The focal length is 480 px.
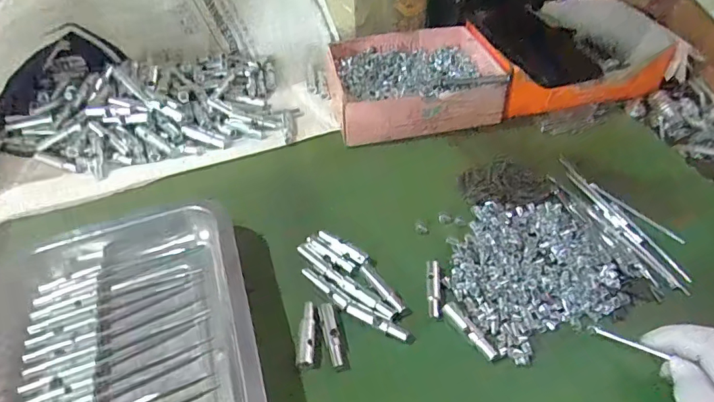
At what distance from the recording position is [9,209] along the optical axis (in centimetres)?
45.9

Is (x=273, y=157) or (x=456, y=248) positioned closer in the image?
(x=456, y=248)

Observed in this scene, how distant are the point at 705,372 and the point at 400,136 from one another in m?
0.325

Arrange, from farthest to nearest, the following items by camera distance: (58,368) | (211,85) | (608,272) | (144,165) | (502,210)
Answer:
(211,85)
(144,165)
(502,210)
(608,272)
(58,368)

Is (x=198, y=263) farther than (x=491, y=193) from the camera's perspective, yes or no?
No

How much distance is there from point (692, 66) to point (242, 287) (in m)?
0.524

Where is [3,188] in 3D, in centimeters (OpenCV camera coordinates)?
(-35.7, -1.2, 48.2)

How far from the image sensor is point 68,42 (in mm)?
579

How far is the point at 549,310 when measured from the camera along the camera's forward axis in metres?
0.366

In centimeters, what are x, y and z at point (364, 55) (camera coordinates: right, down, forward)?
(0.9, -17.4, 56.7)

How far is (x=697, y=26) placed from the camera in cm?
49.9

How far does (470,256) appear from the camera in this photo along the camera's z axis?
40.0cm

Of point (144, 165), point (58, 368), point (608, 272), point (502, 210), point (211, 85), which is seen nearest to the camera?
point (58, 368)

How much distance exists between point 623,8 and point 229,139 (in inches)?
19.23

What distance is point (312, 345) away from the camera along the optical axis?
1.142 feet

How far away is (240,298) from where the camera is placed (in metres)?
0.343

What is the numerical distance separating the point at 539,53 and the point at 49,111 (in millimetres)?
605

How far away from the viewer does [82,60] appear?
609 mm

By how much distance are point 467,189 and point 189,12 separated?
0.384m

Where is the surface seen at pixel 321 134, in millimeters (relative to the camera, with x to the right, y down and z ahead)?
(-39, -72, 520)

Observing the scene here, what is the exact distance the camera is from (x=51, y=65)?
0.588 meters

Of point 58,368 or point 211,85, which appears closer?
point 58,368

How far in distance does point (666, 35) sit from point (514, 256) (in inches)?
13.37
